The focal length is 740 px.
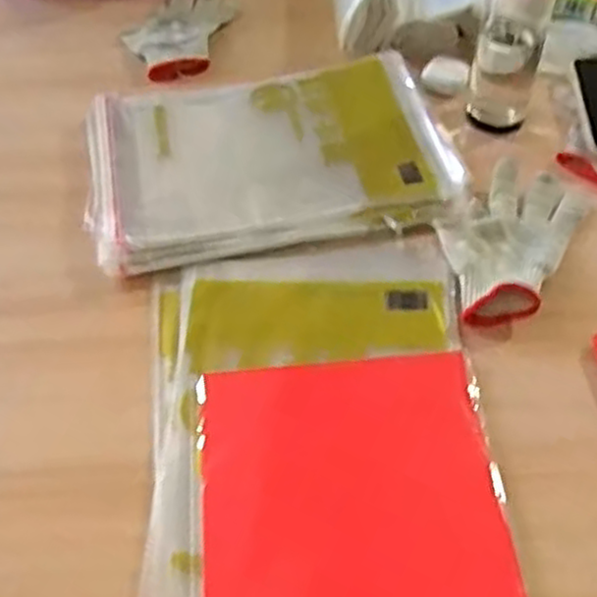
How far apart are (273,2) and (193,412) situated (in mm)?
611

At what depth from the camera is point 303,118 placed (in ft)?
2.572

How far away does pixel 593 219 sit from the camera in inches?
27.10

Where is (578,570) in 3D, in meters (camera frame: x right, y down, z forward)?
(0.186, 0.181, 0.480)

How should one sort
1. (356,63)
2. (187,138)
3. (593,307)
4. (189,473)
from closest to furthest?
(189,473)
(593,307)
(187,138)
(356,63)

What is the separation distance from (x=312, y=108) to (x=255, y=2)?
9.87 inches

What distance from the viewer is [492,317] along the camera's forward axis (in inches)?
24.24

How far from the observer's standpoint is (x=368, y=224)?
0.691 meters

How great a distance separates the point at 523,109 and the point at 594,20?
7.09 inches

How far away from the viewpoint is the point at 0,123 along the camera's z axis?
31.94 inches

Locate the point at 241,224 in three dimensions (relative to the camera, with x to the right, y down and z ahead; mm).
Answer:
(-53, -68, 690)

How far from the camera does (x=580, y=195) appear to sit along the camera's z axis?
2.312 feet

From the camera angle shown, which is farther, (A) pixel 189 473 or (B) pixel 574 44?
(B) pixel 574 44

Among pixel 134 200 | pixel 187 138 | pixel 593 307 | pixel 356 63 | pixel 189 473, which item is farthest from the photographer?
pixel 356 63

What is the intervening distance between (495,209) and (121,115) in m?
0.391

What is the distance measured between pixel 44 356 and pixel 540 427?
0.399 meters

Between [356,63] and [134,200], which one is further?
[356,63]

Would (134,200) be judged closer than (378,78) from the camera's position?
Yes

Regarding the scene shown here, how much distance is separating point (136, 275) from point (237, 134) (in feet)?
0.672

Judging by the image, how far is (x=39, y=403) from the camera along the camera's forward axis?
1.917 feet

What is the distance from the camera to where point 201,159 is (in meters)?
0.743

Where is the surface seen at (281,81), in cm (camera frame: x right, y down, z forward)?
(-1.9, -23.8, 83.3)

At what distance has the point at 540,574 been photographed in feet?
1.587
